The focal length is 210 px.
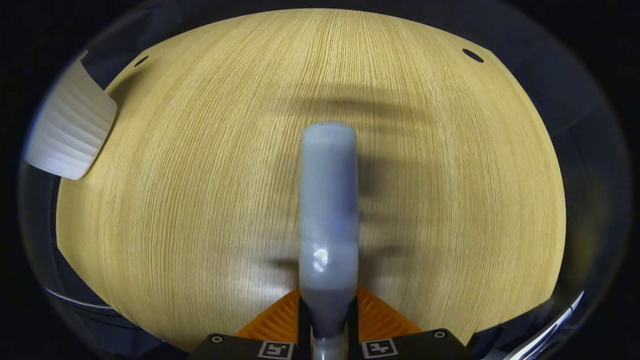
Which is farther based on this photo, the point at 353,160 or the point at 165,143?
the point at 165,143

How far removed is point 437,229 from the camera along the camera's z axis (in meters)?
0.159

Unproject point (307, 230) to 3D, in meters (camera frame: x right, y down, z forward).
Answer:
(-0.007, 0.031, 0.109)

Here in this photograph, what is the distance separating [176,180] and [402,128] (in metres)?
0.240

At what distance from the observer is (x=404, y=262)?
150mm

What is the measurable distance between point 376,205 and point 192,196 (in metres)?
0.170

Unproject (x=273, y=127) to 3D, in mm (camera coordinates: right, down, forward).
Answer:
(-45, -59, 191)

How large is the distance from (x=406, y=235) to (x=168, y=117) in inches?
12.42

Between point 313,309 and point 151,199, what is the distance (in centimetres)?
20.8

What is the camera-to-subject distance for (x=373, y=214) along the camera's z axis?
0.164m

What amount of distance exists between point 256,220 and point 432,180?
165 mm

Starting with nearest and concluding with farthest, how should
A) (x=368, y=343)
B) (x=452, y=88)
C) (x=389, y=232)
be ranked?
(x=368, y=343) < (x=389, y=232) < (x=452, y=88)

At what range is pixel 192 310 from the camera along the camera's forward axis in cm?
13.2

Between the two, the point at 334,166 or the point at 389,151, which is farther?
the point at 389,151

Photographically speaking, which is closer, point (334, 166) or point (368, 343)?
point (368, 343)

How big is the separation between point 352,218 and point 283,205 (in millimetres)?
75

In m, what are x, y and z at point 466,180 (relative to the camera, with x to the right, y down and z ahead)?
(0.153, -0.003, 0.174)

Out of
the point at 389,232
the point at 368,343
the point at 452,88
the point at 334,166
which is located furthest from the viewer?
the point at 452,88

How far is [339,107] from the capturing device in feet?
0.653

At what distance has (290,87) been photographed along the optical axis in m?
0.209

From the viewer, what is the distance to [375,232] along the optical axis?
15.9cm

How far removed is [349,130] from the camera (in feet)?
0.392

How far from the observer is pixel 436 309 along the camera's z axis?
133 millimetres
